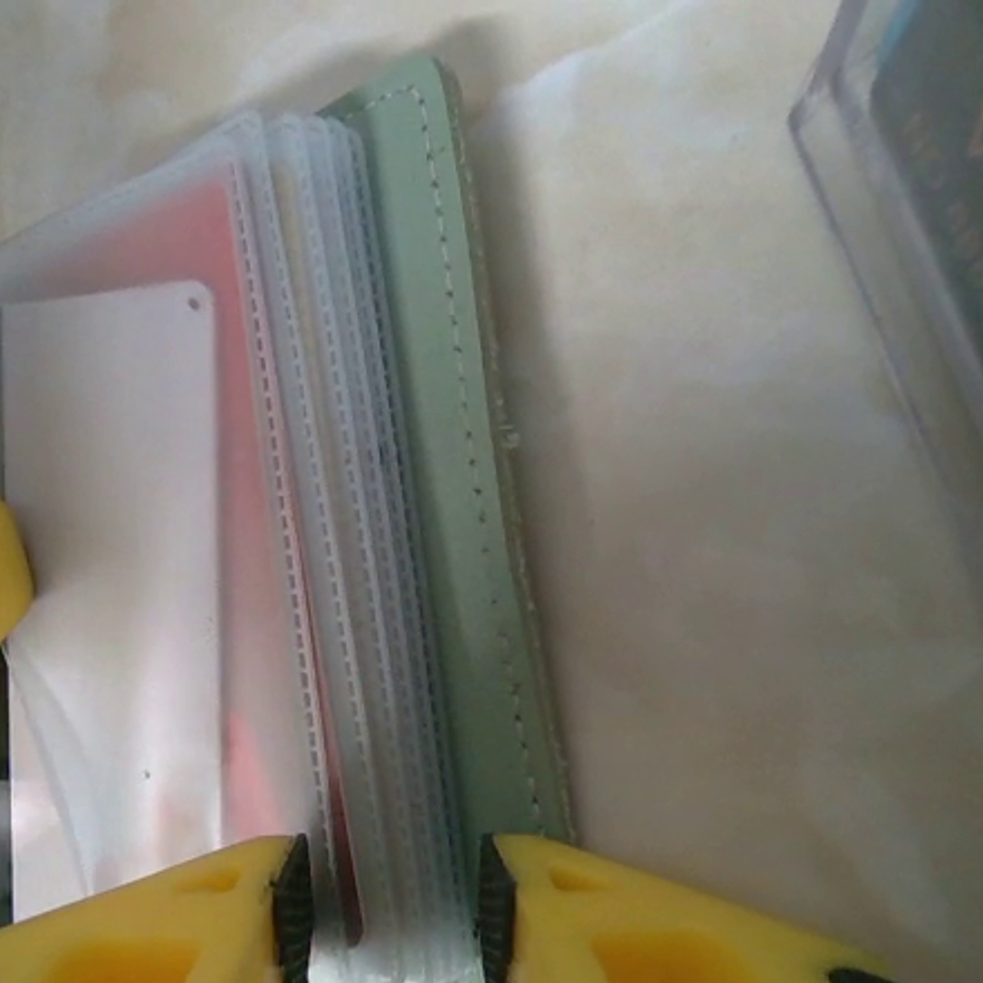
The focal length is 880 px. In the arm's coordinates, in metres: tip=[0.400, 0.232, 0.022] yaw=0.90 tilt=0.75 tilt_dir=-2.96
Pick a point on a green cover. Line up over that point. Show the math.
Green cover: pixel (508, 760)
Going straight down, the gripper lands at: (397, 877)
Gap right in the image ≈ 0.010 m
Gap up in the image ≈ 0.012 m
Image right, in the arm's axes = (cos(yaw), sin(yaw)) = (cos(0.90), sin(0.90)) = (0.622, 0.783)
Image up, in the arm's axes = (-sin(yaw), cos(yaw)) = (-0.783, 0.622)
Move = gap right * image right + gap up * image up = 0.010 * (0.622, 0.783) + 0.012 * (-0.783, 0.622) = (-0.003, 0.015) m
Goal = tip + move = (0.400, 0.232) + (-0.003, 0.015) = (0.397, 0.247) m
Length of the move = sqrt((-0.003)^2 + 0.015^2) = 0.015 m
Lined up before moving (within 0.02 m)? 0.015 < 0.02, so yes
